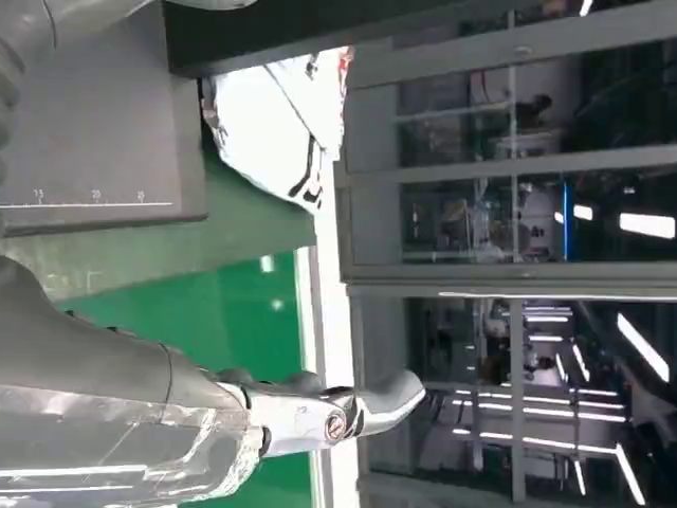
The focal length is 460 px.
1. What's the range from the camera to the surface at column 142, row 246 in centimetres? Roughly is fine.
40 cm
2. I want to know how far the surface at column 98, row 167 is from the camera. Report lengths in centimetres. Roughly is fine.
33 cm
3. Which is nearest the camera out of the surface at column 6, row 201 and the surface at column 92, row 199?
the surface at column 6, row 201
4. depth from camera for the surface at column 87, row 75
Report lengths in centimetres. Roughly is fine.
32 cm
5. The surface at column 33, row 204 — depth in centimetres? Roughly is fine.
28 cm
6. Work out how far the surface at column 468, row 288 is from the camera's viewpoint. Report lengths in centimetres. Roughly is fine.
231 cm
